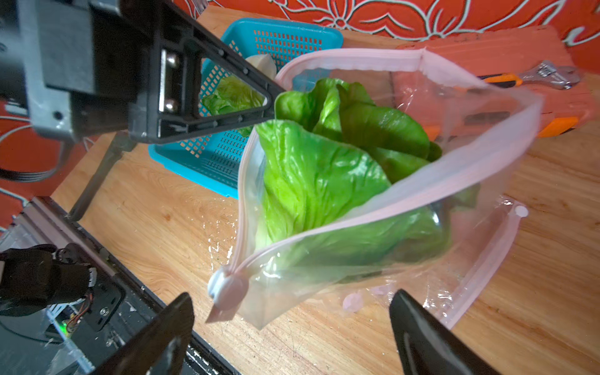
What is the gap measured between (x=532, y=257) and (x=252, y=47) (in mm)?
633

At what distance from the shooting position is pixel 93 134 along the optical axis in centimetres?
11.3

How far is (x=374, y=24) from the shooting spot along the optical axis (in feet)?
1.70

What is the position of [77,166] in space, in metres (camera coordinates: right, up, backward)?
(-0.575, 0.041, -0.558)

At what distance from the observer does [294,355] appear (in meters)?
0.32

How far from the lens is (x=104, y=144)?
1.855 feet

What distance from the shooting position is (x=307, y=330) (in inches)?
12.89

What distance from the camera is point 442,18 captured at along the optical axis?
1.465ft

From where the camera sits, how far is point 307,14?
1.909 feet

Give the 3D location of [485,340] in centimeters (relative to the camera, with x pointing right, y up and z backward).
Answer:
(26.1, -19.9, -28.4)

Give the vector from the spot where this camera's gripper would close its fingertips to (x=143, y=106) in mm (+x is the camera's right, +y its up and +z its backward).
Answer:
(-91, 94, -32)

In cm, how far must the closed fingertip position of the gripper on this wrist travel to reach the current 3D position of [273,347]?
30.1

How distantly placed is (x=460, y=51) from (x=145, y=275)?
720mm

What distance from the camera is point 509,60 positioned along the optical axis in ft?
1.19

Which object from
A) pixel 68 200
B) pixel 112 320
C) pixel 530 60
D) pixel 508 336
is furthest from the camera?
pixel 68 200

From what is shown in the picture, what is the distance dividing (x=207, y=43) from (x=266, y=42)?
1.334 feet

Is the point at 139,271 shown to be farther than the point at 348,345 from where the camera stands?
Yes

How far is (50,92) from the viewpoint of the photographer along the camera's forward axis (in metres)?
0.10

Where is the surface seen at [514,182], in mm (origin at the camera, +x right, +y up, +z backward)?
(364, 0, -345)

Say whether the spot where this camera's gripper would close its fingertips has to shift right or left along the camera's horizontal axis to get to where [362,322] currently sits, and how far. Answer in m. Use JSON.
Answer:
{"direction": "right", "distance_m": 0.104}

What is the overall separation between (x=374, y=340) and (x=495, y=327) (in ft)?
0.53

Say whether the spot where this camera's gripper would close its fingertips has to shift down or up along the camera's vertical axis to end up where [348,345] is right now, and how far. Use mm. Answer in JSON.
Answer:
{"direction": "down", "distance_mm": 173}

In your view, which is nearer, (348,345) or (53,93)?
(53,93)

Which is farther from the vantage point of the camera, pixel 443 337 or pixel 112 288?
pixel 112 288

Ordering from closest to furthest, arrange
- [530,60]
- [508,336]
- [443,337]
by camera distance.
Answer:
[443,337] < [508,336] < [530,60]

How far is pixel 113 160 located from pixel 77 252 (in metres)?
0.21

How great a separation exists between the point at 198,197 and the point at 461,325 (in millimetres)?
493
